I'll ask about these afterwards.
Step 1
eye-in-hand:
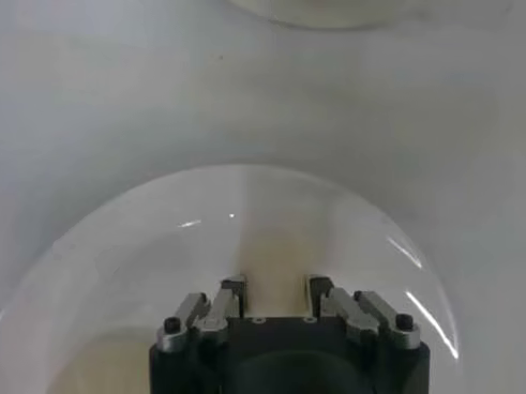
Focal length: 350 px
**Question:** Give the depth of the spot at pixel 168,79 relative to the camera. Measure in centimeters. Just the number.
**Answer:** 23.3

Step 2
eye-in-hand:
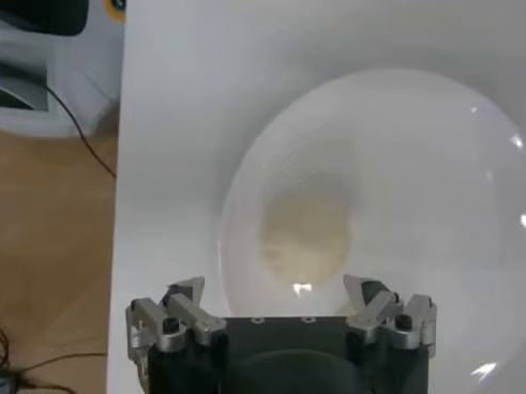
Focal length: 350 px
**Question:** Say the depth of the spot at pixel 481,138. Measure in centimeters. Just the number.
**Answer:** 33.5

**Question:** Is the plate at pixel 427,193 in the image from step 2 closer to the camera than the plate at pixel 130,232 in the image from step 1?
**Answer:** No

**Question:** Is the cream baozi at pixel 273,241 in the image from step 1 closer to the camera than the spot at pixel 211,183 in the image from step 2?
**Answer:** Yes

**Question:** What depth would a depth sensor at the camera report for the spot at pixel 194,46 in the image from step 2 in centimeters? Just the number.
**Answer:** 31.7

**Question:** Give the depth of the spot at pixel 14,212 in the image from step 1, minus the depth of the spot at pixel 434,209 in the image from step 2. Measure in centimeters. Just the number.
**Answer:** -12.2

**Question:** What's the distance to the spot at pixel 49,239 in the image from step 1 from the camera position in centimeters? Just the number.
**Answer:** 22.0

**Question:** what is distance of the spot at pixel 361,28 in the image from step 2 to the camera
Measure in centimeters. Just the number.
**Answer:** 32.8

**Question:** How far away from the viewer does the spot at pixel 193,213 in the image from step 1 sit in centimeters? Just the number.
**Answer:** 22.8

